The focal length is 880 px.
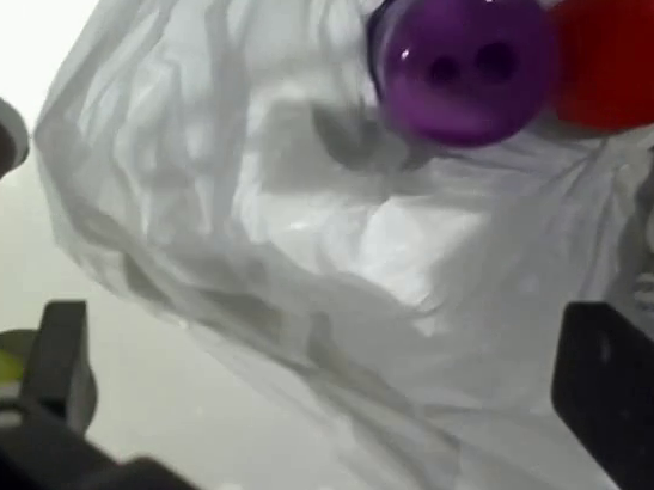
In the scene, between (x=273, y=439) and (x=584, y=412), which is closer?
(x=584, y=412)

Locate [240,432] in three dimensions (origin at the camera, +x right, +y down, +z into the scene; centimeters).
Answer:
(-3.3, 7.1, 33.6)

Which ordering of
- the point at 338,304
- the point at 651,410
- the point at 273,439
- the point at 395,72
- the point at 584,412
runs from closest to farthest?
the point at 651,410
the point at 584,412
the point at 395,72
the point at 338,304
the point at 273,439

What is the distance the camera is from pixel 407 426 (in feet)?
0.855

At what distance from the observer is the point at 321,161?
294mm

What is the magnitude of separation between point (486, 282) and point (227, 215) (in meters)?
0.092

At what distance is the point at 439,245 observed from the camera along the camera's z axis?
30.9 cm

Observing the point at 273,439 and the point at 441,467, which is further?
the point at 273,439

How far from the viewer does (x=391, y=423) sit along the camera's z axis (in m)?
0.258

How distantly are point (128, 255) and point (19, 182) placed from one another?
0.076m

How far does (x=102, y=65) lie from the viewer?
0.808 ft

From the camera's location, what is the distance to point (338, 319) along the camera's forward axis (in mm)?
308

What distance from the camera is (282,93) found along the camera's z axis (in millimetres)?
285

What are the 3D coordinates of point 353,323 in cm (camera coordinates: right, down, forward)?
(0.8, 2.7, 31.2)

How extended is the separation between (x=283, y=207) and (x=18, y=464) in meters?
0.203

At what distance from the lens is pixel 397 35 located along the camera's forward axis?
23.9 centimetres

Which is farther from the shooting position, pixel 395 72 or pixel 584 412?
pixel 395 72

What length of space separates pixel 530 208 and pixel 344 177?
6.1 centimetres

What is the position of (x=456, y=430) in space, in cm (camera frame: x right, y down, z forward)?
(4.3, 6.4, 32.2)

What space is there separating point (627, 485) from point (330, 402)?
11.7 cm

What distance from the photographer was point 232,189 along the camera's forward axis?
294 mm

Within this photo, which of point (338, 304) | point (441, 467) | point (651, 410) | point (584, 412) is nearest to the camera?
point (651, 410)

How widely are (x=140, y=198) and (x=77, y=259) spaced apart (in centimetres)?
2.6
